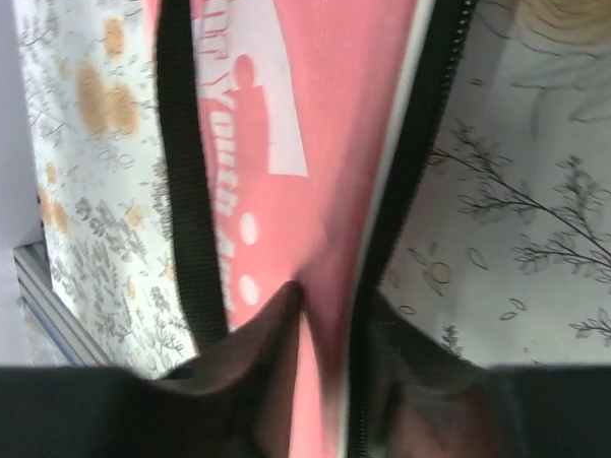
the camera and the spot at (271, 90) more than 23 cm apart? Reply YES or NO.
NO
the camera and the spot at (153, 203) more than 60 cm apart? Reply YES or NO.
NO
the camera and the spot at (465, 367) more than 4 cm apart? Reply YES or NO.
YES
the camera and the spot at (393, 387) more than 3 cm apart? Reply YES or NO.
YES
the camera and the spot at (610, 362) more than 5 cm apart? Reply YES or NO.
YES
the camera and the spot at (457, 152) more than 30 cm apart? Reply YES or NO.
NO
